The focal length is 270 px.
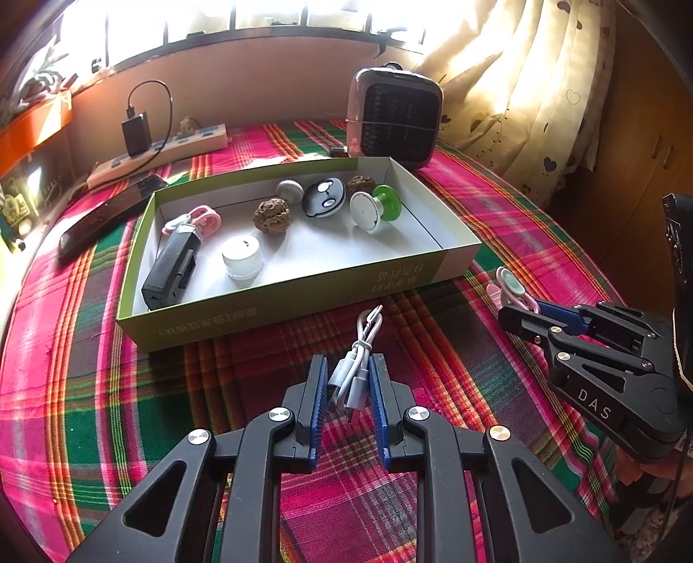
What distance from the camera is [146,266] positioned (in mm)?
155

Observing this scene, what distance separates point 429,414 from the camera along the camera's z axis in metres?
0.077

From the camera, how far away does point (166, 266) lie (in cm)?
13.9

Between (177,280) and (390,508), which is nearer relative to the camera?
(390,508)

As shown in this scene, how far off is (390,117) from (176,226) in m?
0.255

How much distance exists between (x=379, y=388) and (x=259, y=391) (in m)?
0.070

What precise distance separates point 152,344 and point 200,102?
501 mm

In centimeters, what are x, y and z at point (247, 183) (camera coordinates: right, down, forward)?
(-9.1, -10.2, 21.9)

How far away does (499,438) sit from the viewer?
0.199ft

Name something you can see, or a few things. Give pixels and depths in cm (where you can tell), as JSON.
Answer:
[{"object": "coiled USB cable", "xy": [357, 368]}, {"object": "green box", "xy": [276, 312], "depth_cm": 14.6}]

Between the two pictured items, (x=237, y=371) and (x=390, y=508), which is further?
(x=237, y=371)

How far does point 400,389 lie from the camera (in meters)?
0.093

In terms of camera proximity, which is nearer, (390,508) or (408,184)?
(390,508)

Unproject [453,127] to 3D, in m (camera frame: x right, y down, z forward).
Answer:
(0.264, -0.412, 0.525)

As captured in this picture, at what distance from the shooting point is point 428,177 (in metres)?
0.316

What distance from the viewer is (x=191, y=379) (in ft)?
0.416

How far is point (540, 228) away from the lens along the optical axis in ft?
0.948

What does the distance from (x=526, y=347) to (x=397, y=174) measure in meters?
0.201
